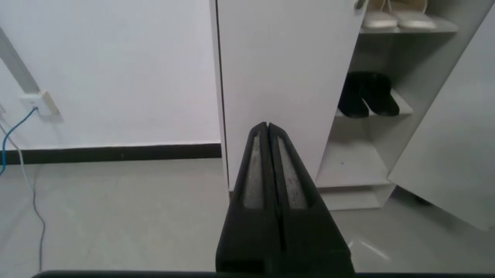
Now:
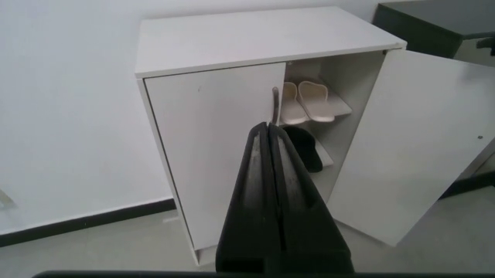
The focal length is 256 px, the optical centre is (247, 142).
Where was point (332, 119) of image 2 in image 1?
[434, 26]
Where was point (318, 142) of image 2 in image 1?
[394, 87]
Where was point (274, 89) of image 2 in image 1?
out of view
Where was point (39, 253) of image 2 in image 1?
[76, 175]
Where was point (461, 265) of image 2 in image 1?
out of view
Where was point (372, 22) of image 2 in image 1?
out of view
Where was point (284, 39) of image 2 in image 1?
out of view
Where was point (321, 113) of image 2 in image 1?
[418, 18]
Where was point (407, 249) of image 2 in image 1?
[493, 249]
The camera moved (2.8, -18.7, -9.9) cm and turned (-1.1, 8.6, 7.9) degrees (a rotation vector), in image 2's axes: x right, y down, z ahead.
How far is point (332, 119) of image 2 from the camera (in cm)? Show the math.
In image 1: (434, 26)
Lens distortion: small
Without the rotation = (434, 26) rotated by (1.1, -8.6, -7.9) degrees = (366, 10)
Shift in y = 10 - 119 = -109 px
Pixels from centre = 10 - 142 = -132 px
Depth = (focal length * move down - pixels from centre * move ahead) / shift = (256 * (-18.7) - (-132) * (-9.9)) / (-109) = (-4787.2 - 1306.8) / (-109) = -6094 / (-109) = 55.9 cm
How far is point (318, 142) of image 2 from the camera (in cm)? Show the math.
In image 1: (394, 87)
Lens distortion: small
Without the rotation = (394, 87) rotated by (1.1, -8.6, -7.9) degrees = (339, 70)
Shift in y = 70 - 142 = -72 px
Pixels from centre = 70 - 142 = -72 px
Depth = (focal length * move down - pixels from centre * move ahead) / shift = (256 * (-18.7) - (-72) * (-9.9)) / (-72) = (-4787.2 - 712.8) / (-72) = -5500 / (-72) = 76.4 cm
